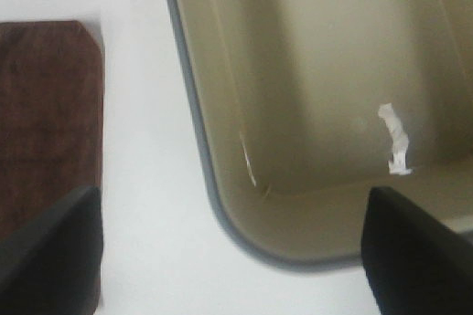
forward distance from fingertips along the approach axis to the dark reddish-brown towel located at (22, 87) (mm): 324
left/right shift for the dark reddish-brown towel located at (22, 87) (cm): left by 20
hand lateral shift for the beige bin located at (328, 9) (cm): right by 9
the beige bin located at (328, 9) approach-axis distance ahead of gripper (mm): 317
